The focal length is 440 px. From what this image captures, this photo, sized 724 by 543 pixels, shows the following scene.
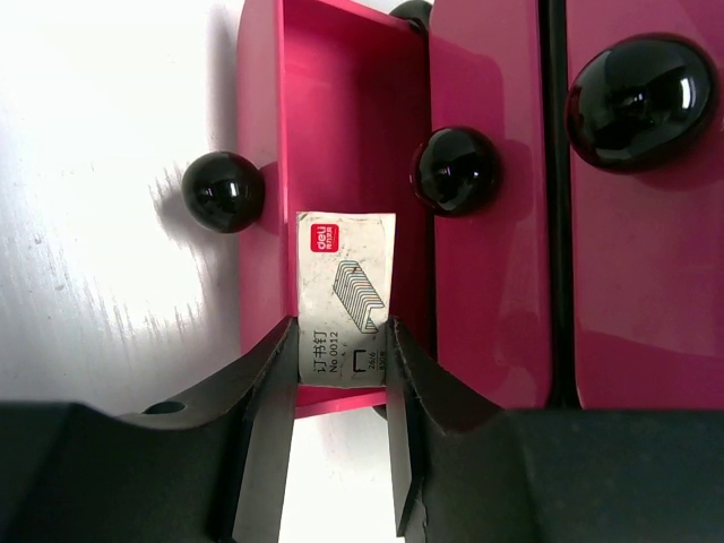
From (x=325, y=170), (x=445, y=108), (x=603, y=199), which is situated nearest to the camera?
(x=603, y=199)

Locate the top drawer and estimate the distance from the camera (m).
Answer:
(639, 102), 0.096 m

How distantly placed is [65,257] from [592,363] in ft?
0.603

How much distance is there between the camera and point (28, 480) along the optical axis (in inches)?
1.20

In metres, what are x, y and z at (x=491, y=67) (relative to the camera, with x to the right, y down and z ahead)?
(0.045, -0.073, 0.153)

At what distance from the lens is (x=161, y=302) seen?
0.601 feet

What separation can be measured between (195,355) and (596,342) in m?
0.153

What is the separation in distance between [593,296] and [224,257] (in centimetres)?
14.8

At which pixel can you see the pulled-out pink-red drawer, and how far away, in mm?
[260,170], 167 mm

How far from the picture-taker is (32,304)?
0.524 ft

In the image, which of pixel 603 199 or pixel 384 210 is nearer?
pixel 603 199

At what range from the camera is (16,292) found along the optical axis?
0.158 m

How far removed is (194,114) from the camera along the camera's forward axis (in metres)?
0.194

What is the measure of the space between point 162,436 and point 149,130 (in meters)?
0.181

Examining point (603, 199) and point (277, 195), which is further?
point (277, 195)

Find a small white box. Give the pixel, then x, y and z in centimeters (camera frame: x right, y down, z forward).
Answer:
(345,283), at (-0.5, 0.2, 13.5)

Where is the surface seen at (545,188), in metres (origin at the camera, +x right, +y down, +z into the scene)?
(0.055, -0.027, 0.133)

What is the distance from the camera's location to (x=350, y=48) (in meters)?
0.212

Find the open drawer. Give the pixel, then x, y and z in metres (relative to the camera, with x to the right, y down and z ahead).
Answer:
(223, 190), at (-0.048, -0.031, 0.154)

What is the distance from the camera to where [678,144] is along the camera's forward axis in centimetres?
9.7

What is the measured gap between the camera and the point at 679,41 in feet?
0.312
